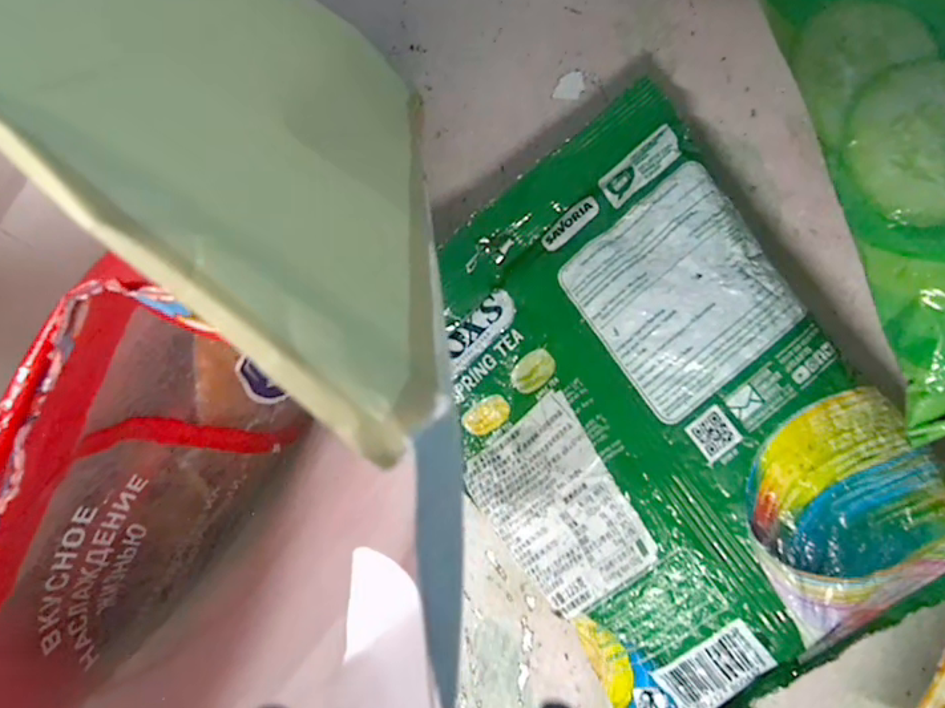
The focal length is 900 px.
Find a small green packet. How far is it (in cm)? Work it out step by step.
Position in the image: (699, 482)
Endpoints: (517, 557), (814, 324)
Apparent size = sqrt((814 - 517)^2 + (557 - 324)^2) = 377 px
Real size: about 12.0 cm
Distance = focal length * real size / apparent size = 900 * 12.0 / 377 = 28.6 cm
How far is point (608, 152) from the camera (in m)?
0.306
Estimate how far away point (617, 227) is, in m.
0.300
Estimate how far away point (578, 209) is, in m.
0.306
